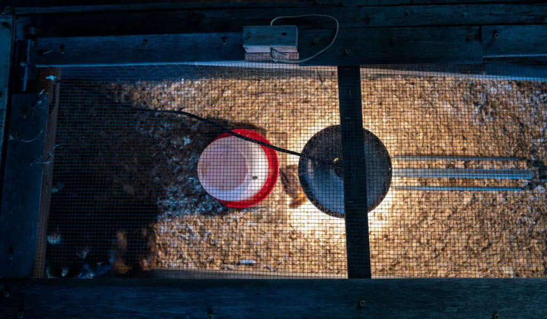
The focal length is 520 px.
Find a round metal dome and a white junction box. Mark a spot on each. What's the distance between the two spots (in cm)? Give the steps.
Round metal dome: at (331, 170), depth ≈ 155.2 cm
White junction box: at (270, 39), depth ≈ 137.7 cm
Difference in the image plane ≈ 39.5 cm
Depth difference = 155.2 - 137.7 = 17.5 cm
Total distance = sqrt(difference in the image plane^2 + depth difference^2) = sqrt(39.5^2 + 17.5^2) = 43.2 cm
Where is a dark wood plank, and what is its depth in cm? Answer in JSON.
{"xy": [354, 173], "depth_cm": 138.4}
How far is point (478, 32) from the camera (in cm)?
141.6
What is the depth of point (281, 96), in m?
1.810
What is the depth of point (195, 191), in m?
1.806
